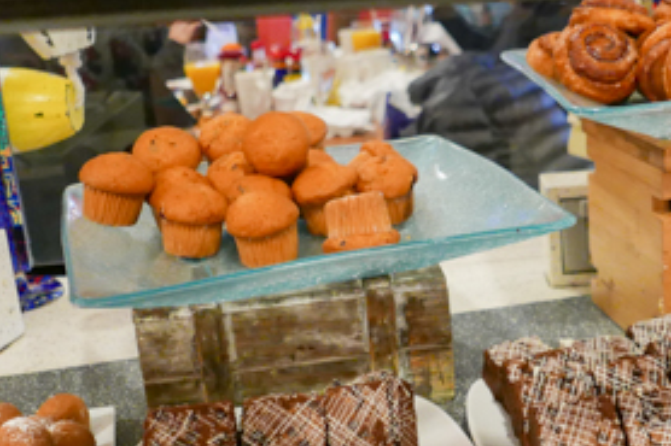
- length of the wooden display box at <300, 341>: 21.0 centimeters
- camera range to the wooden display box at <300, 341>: 91.1 centimeters
